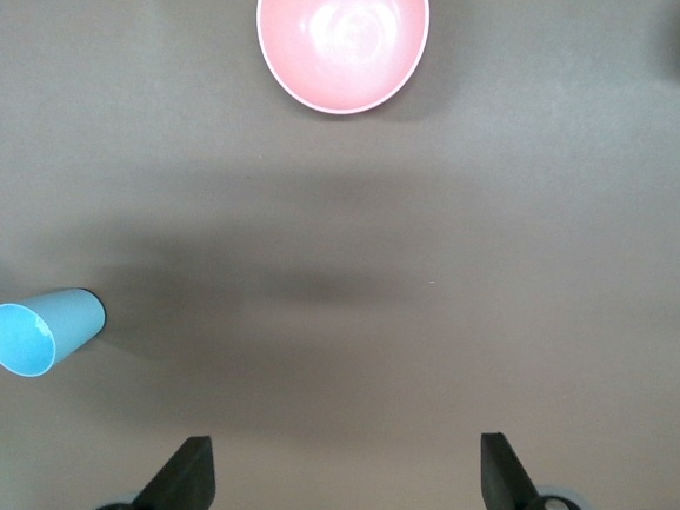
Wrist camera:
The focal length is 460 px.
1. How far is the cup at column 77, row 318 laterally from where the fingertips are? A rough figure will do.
Left: 12 inches.
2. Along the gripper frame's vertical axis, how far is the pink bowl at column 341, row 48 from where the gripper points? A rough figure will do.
Up: 9 inches.
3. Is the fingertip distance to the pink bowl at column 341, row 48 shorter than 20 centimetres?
No.
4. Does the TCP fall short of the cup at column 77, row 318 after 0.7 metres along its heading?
No.
